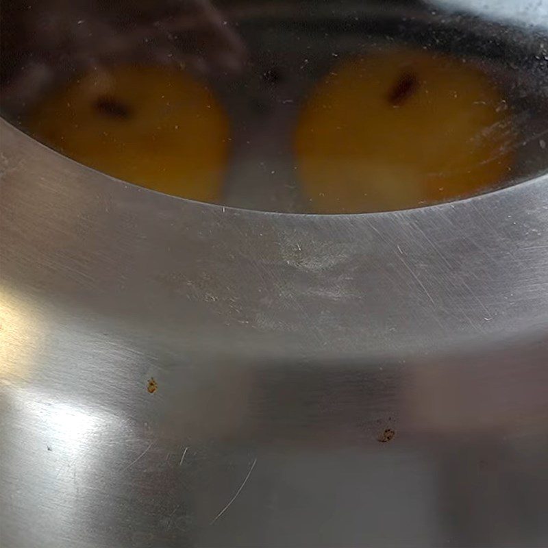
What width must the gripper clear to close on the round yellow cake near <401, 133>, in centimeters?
7.0
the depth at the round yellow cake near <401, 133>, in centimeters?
31.2
